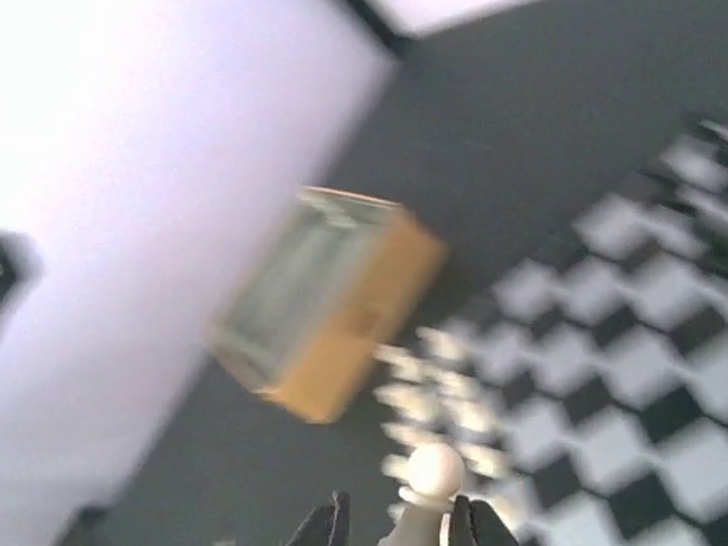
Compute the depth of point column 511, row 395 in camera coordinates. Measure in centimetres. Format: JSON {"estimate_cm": 35.4}
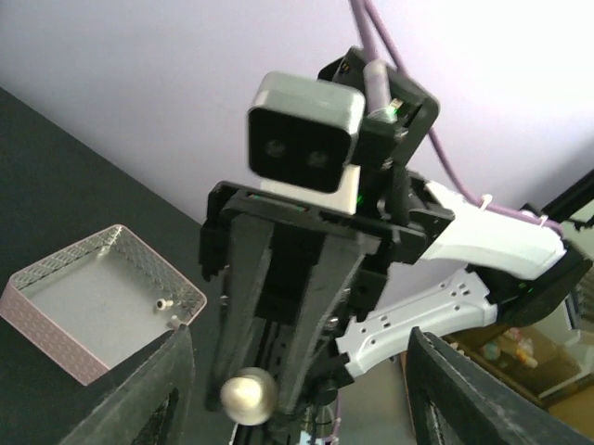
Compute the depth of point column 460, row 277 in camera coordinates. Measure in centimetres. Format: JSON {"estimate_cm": 45.3}
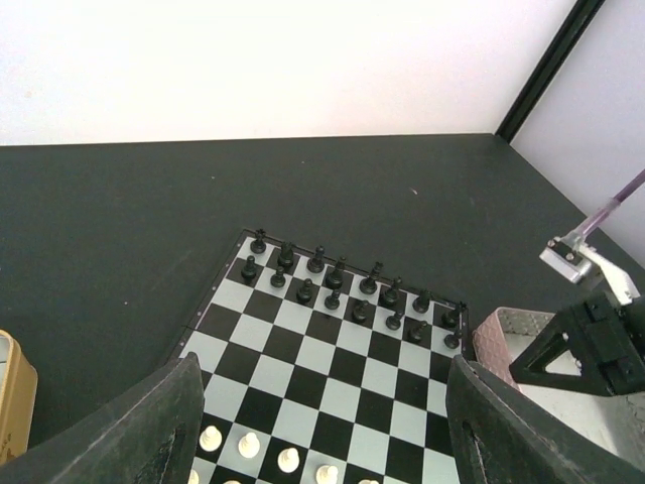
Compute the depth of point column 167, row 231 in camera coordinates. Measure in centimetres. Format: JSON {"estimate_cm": 44.3}
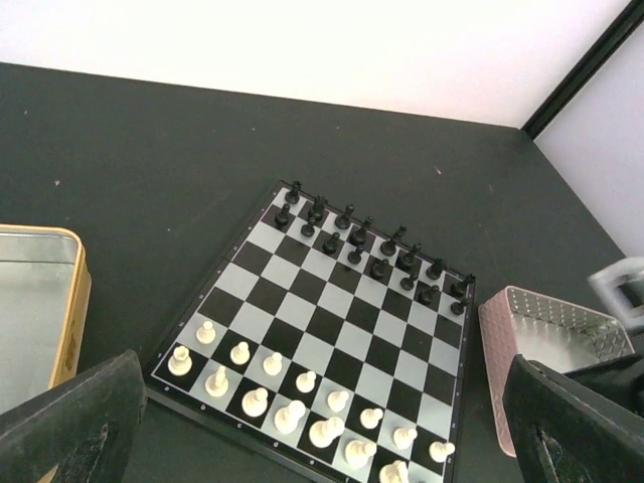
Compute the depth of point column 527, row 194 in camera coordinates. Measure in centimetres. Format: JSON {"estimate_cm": 67.9}
